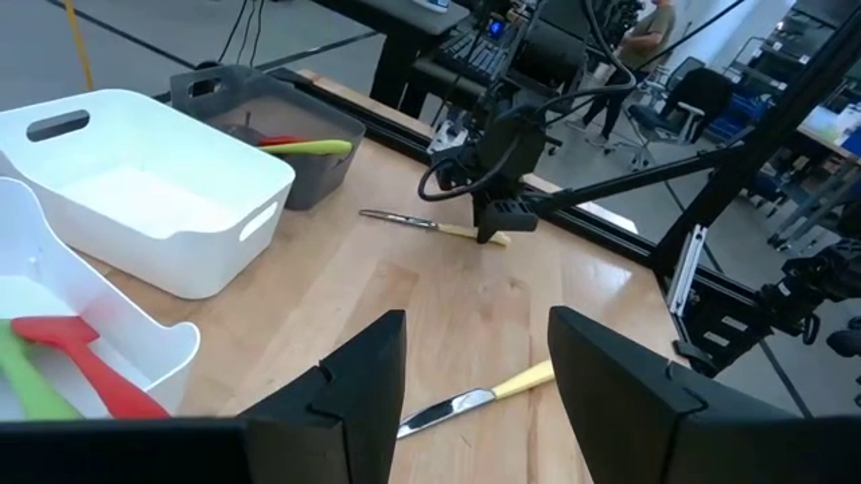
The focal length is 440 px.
After a 2cm push forward along its pointing axis, is the end effector still shy of the green utensil at (46,405)? -> Yep
tcp to the pale yellow handle at (536,375) along the approach axis, how far -> Approx. 25.6cm
In the picture from the camera on the wrist, what's the up/down difference between the red utensil at (61,331) and the gripper's direction line? -> Down by 8.1cm
How far sideways must you move the gripper to be aligned with the green utensil at (46,405)? -> Left by 18.0cm
How much more forward travel do the fingers need to be level with the red utensil at (61,331)? -> Approx. 12.9cm
how far should the hand go to the side and up or down to be in front of the pale yellow handle at (536,375) -> Right by 8.8cm, down by 20.5cm
How much lateral travel brings the tool tip in line with the red utensil at (61,331)? -> Left by 23.5cm
